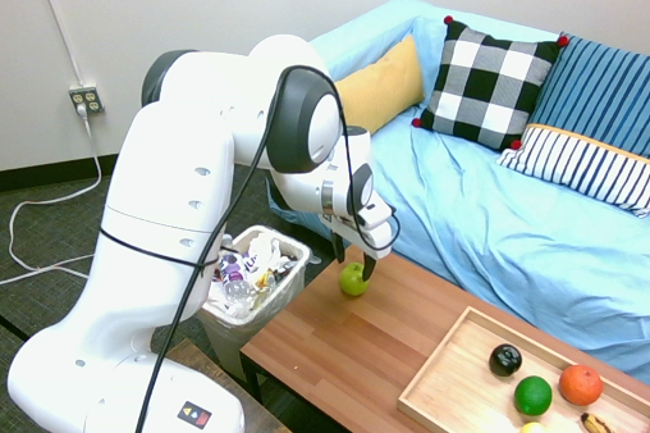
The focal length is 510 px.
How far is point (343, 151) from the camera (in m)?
0.906
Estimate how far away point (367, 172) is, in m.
0.906
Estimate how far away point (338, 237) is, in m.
1.137
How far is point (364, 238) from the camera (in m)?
1.036
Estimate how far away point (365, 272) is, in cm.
110.6
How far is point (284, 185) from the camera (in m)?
0.886
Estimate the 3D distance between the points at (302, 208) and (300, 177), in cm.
5.8
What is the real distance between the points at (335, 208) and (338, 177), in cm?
5.5
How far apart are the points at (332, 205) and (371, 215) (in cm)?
11.9
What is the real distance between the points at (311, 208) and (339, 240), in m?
0.240
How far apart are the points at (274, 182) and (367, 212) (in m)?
0.212
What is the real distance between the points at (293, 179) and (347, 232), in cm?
22.5
